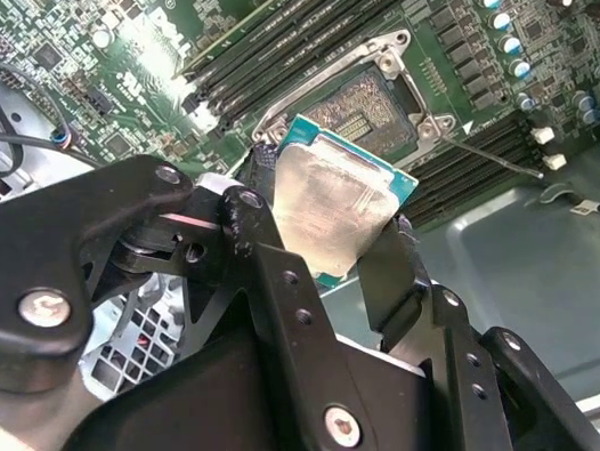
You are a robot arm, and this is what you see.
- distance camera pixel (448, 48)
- It's roughly 9.4 inches from the lens.
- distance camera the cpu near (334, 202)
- It's roughly 5.7 inches from the lens.
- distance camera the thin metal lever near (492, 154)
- It's roughly 10.7 inches from the lens.
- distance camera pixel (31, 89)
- It's roughly 10.0 inches from the lens.
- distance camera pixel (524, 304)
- It's roughly 8.9 inches from the lens.
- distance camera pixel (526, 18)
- It's roughly 9.1 inches from the lens.
